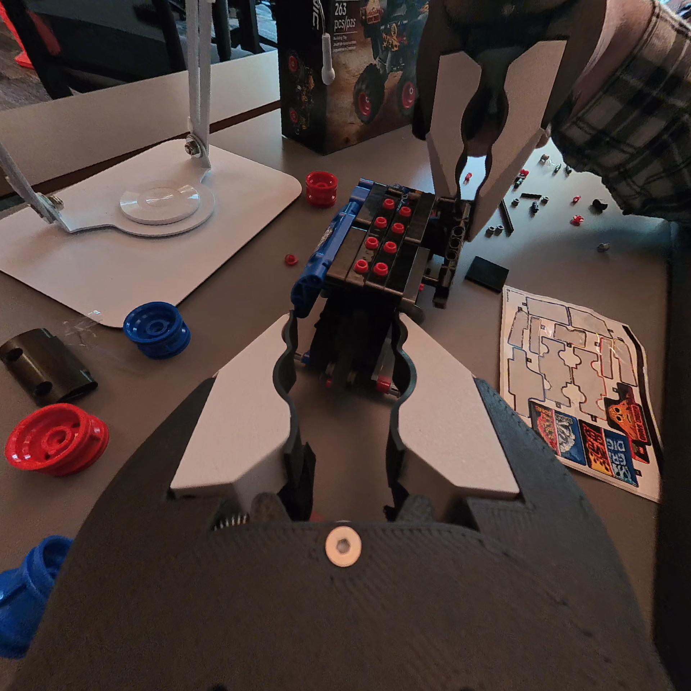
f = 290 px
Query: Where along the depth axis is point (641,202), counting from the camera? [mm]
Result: About 280 mm from the camera.
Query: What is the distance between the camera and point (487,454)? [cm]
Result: About 6.9 cm from the camera.
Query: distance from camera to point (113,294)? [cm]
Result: Somewhere near 20.1 cm.
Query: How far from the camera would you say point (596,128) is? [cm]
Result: Depth: 24.0 cm.
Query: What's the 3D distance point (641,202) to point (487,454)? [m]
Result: About 0.368 m.
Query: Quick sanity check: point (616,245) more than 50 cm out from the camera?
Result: No
